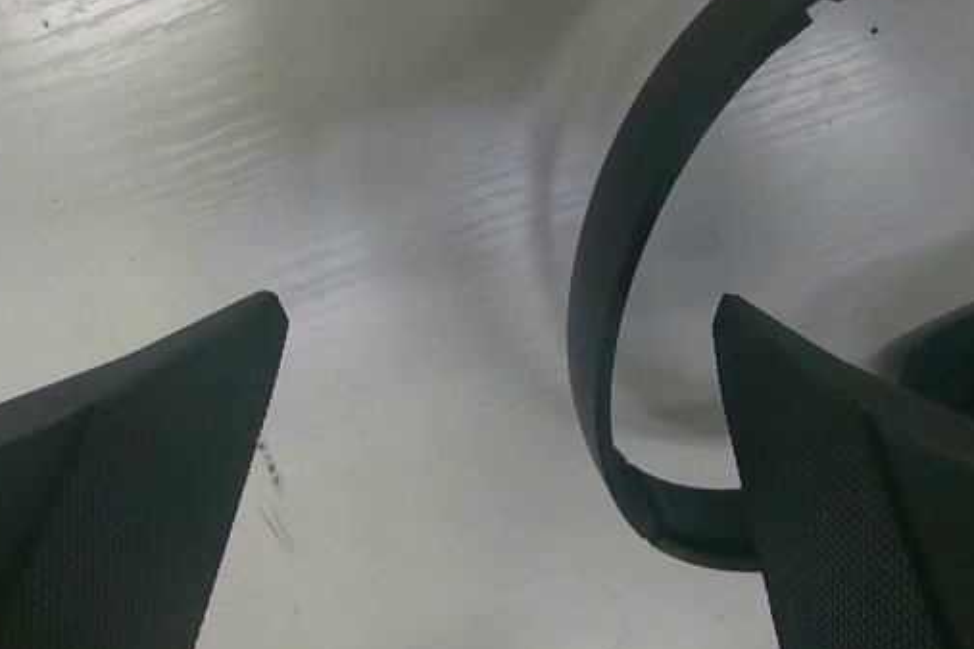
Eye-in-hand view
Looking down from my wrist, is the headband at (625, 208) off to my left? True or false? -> false
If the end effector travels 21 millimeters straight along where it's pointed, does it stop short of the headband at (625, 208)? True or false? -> false
